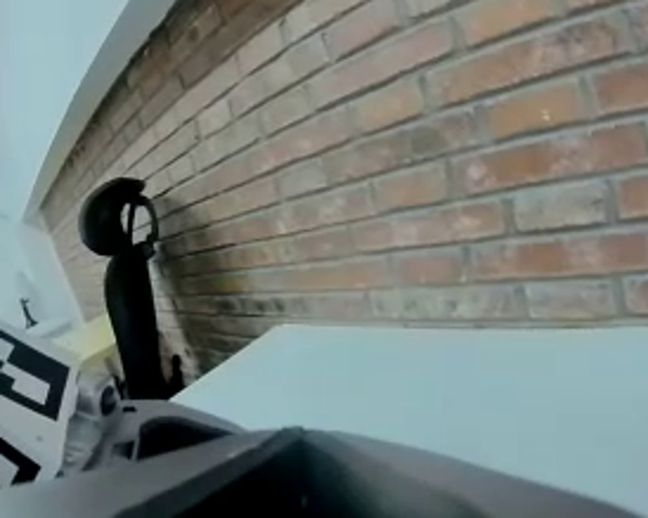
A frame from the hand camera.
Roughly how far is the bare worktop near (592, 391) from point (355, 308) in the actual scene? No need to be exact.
around 0.37 metres
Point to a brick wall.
(637, 86)
